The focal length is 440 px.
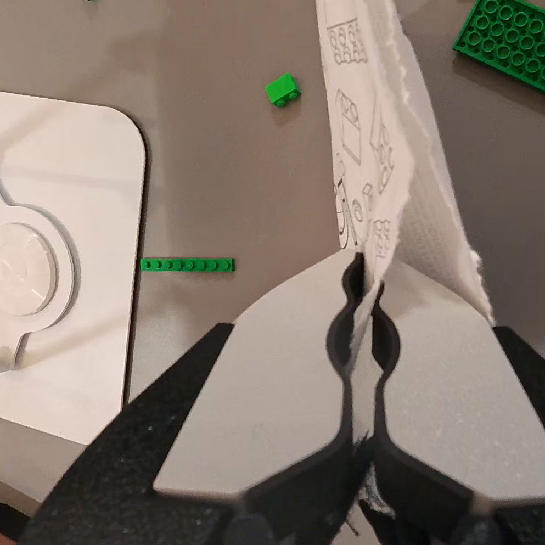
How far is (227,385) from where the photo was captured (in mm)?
83

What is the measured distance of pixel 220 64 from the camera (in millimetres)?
274

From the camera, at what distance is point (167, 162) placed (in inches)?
11.63

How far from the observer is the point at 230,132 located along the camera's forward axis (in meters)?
0.276

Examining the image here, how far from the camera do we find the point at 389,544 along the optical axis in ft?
0.804

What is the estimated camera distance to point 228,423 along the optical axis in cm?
7.6

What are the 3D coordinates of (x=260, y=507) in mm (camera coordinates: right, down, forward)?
(-1, 34, 64)

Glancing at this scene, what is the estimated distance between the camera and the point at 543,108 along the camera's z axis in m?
0.202

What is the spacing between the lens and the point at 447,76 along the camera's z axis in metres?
0.221

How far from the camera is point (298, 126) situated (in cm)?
25.8

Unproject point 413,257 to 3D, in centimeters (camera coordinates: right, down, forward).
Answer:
(3.7, -0.4, 10.9)
